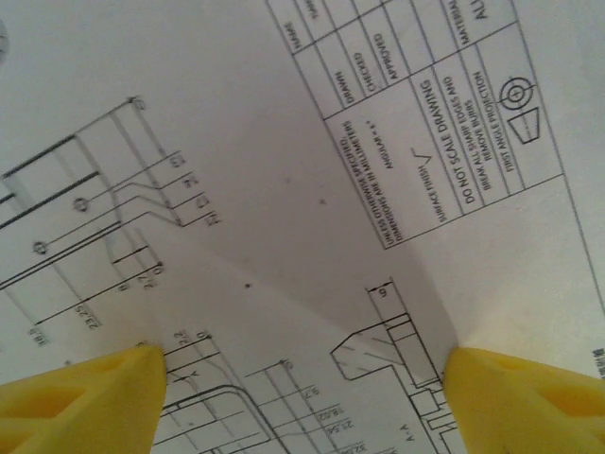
the files near column 283, row 190 z distance from camera = 0.08 m
point column 525, row 135 depth from viewpoint = 0.07 m
distance camera to point column 109, row 401 = 0.07 m
point column 162, row 94 z distance from camera = 0.07 m
depth reading for point column 236, row 357 = 0.09 m
point column 148, row 131 depth (from camera) = 0.08 m
sensor-to-point column 356, row 266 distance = 0.08 m
range to point column 394, row 158 = 0.08 m
